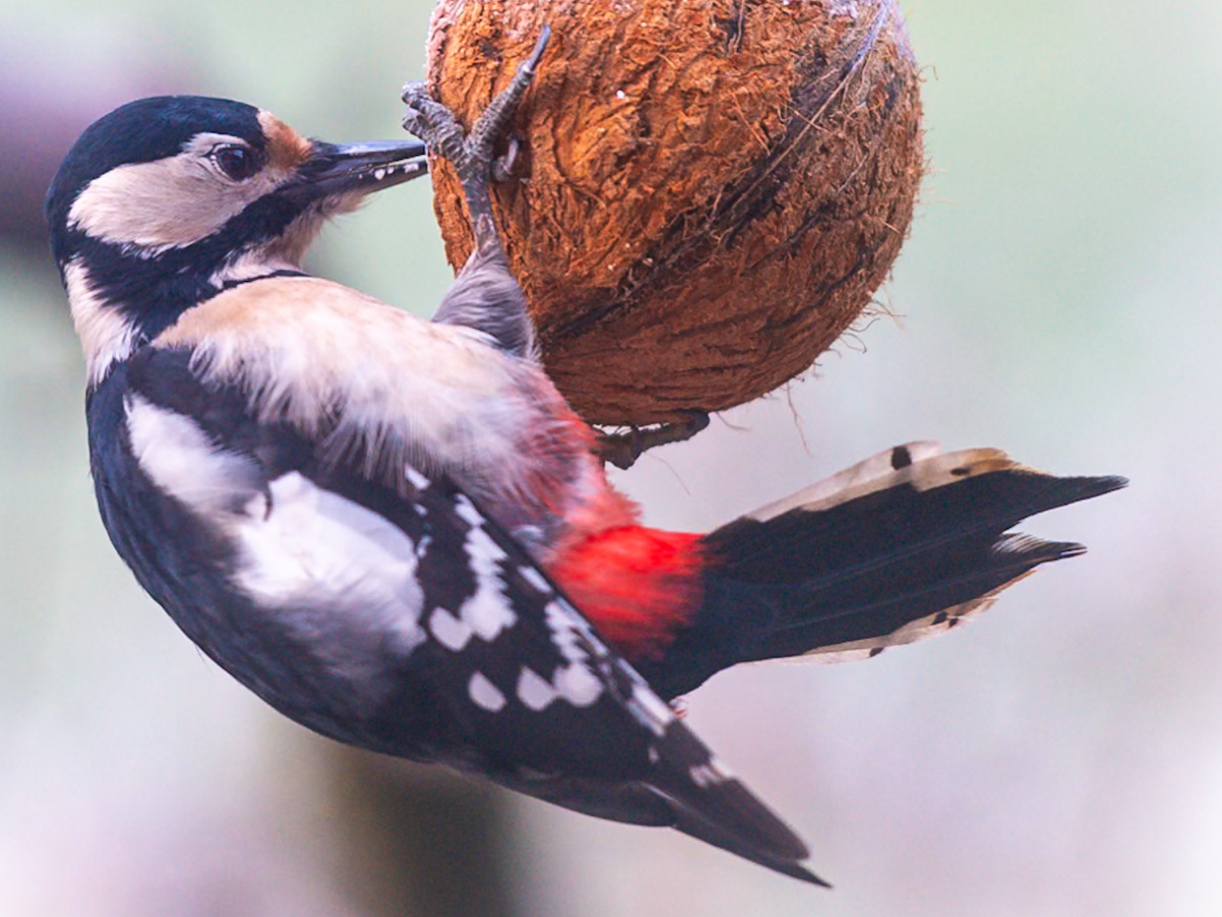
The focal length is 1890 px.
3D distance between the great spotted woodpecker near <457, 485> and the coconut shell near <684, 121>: 8.3 cm.
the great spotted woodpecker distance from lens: 36.9 cm.
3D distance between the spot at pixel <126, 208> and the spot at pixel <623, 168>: 10.8 cm.
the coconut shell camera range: 35.5 cm.
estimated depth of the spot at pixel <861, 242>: 37.5 cm.
